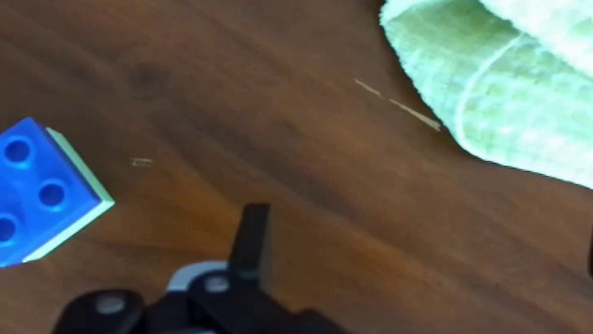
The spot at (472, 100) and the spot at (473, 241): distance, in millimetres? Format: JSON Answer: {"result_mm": 56}
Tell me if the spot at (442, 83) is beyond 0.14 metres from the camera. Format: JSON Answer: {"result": true}
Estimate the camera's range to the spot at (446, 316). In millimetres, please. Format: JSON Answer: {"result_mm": 233}
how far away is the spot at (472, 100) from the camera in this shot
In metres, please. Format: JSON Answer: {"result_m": 0.231}
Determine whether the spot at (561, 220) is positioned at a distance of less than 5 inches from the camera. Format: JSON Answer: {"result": false}
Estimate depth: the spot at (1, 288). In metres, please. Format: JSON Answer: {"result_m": 0.214}
